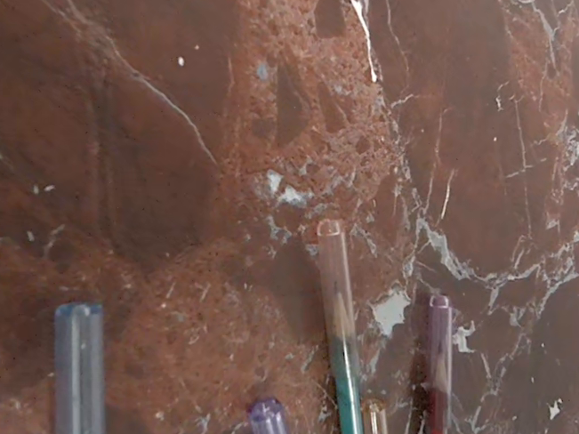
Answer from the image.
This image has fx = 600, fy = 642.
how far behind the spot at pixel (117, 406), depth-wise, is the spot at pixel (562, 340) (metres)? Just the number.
0.177
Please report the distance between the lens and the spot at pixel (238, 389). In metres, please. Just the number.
0.168
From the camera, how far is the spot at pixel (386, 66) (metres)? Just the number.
0.213
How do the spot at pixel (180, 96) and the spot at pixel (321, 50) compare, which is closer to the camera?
spot at pixel (180, 96)
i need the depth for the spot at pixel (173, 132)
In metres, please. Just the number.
0.154
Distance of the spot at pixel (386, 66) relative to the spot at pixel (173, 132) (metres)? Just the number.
0.092
